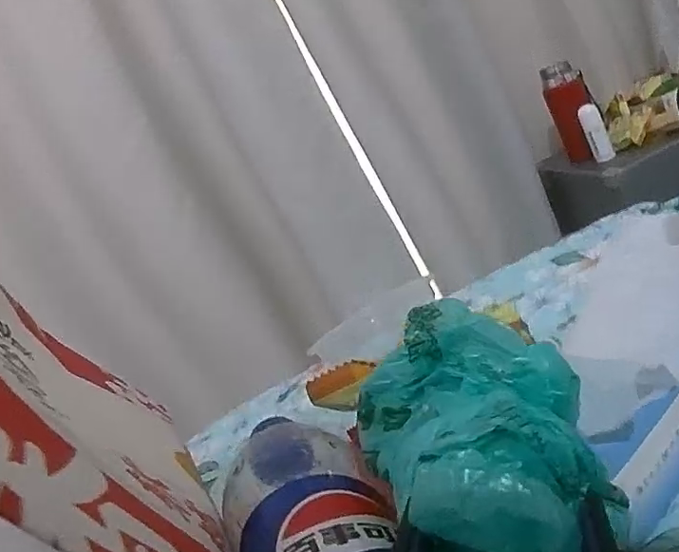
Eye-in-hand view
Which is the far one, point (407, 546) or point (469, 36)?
Farther: point (469, 36)

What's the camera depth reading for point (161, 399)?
1.194 m from the camera.

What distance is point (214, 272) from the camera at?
Roughly 1.156 m.

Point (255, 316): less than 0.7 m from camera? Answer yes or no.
no

